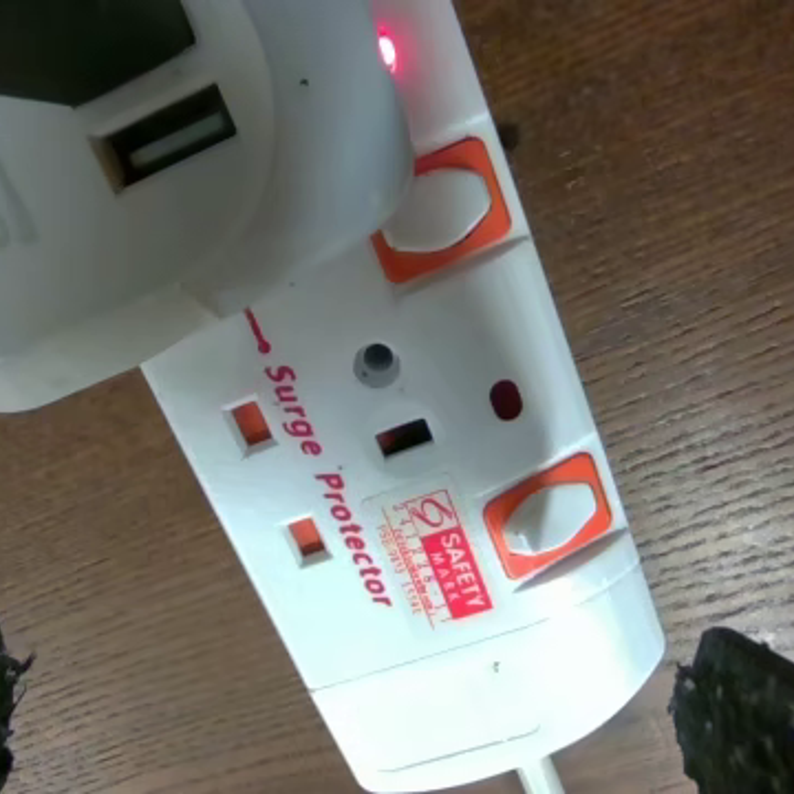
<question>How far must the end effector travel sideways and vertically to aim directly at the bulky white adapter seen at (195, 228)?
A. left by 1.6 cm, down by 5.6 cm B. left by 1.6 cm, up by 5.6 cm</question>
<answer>B.</answer>
